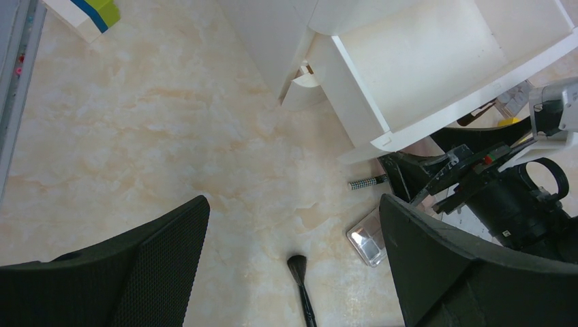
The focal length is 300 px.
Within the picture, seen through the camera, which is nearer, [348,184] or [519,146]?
[519,146]

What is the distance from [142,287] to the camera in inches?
3.31

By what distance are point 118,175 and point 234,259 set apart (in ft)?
0.517

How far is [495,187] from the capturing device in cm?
25.9

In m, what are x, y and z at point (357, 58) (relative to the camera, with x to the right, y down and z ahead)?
(0.066, -0.109, 0.303)

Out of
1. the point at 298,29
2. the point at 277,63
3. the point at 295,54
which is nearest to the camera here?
the point at 298,29

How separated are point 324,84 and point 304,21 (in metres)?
0.069

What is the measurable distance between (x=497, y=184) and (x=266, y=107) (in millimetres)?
256

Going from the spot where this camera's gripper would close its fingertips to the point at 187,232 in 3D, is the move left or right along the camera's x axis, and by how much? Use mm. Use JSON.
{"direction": "left", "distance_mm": 43}

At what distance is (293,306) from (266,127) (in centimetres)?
21.2

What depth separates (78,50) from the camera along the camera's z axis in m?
0.334

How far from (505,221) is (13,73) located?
0.523m

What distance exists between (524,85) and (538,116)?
29.0 cm

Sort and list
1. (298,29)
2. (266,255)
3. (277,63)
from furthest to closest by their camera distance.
(266,255), (277,63), (298,29)

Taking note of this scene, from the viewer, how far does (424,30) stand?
326 mm

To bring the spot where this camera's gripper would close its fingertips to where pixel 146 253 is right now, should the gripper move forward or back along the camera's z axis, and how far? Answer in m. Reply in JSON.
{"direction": "back", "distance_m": 0.063}

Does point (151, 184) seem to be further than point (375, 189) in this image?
No

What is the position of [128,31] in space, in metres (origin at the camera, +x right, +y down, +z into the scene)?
(-0.198, -0.158, 0.349)

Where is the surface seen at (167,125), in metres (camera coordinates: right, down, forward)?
(-0.147, -0.045, 0.340)

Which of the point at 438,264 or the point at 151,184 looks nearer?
the point at 438,264

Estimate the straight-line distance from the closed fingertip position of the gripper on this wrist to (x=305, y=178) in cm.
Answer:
21.3

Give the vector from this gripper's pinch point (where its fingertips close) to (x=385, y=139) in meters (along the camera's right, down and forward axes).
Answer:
(0.070, -0.038, 0.075)

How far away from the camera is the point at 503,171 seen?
0.833ft

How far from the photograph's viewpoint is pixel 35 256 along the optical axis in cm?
29.3

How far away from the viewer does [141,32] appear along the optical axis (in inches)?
13.84

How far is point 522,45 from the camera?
0.325m

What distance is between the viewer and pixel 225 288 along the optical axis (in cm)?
32.4
